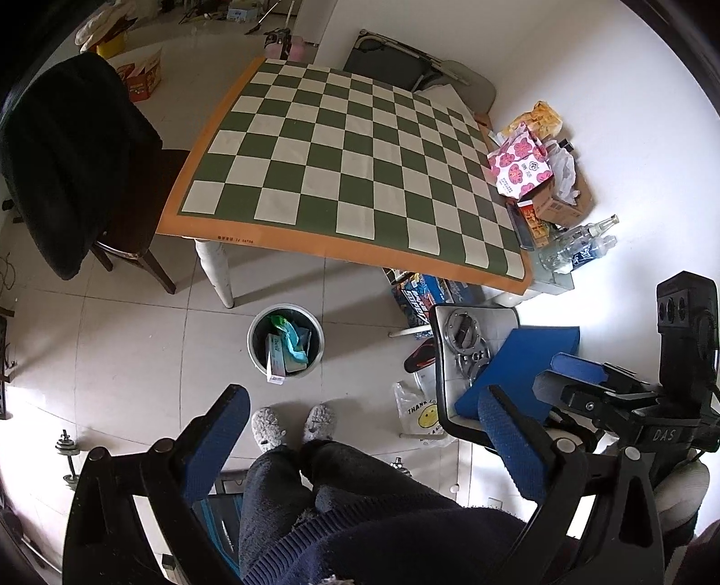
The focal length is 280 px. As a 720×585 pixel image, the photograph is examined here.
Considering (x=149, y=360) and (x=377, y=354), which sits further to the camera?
(x=377, y=354)

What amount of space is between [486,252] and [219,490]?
3.986 feet

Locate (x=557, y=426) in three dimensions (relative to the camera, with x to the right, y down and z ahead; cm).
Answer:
(53.3, 35.2, 54.3)

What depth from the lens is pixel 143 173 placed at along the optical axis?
669 mm

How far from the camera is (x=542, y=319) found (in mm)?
898

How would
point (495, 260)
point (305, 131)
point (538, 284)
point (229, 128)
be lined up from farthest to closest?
1. point (538, 284)
2. point (495, 260)
3. point (305, 131)
4. point (229, 128)

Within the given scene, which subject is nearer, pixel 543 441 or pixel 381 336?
pixel 543 441

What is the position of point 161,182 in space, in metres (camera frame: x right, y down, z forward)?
(-0.648, -0.369, 0.684)

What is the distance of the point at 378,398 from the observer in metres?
1.151

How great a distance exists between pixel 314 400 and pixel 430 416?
1.663 feet

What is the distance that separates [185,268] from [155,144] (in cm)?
55.1

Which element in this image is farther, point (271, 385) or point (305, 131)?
point (271, 385)

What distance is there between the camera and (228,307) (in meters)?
1.037

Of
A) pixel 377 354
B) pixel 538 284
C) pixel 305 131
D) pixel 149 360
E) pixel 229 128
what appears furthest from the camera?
pixel 377 354

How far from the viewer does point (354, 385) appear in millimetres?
1134

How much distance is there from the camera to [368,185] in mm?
555

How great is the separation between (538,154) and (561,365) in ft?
2.244

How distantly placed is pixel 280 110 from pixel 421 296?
0.881 m

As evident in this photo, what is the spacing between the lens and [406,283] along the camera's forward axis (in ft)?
3.994

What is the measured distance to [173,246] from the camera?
3.389 ft

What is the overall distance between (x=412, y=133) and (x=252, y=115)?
43.3 centimetres

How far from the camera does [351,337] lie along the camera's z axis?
1.200 meters

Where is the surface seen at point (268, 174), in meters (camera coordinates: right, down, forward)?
(-0.176, -0.229, 0.481)
